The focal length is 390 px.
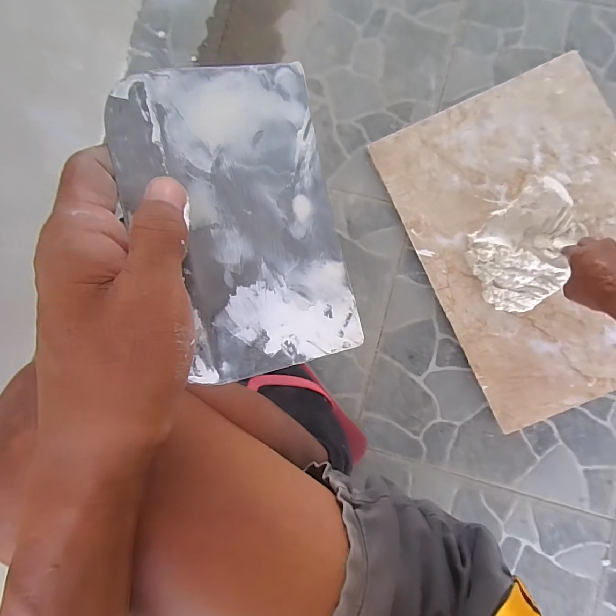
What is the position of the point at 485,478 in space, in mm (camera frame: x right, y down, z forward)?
(267, 257, 586)

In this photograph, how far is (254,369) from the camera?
17.9 cm

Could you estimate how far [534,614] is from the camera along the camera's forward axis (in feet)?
1.026

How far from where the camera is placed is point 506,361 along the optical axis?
0.585 m

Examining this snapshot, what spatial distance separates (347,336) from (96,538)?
13.1cm

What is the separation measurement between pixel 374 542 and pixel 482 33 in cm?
75.9

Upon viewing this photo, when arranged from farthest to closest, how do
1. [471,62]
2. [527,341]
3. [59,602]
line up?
1. [471,62]
2. [527,341]
3. [59,602]

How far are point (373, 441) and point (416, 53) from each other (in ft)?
2.094

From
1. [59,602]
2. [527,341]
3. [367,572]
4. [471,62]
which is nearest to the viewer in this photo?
[59,602]

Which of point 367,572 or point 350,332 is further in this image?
point 367,572

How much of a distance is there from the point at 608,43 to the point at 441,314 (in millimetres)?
502

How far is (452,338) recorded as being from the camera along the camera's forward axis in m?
0.602

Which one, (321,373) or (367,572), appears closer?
(367,572)

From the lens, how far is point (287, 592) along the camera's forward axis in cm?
22.6

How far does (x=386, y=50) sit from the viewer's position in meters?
0.654

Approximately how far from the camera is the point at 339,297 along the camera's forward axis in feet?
0.633

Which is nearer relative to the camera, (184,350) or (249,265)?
(184,350)

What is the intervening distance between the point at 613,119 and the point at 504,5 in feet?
0.851

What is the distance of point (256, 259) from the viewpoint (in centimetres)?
18.4

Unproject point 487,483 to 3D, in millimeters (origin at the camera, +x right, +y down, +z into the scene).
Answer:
(270, 264, 585)

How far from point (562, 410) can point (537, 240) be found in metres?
0.253

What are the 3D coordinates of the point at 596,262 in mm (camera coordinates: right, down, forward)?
(338, -54, 456)

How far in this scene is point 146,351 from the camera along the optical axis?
136 mm
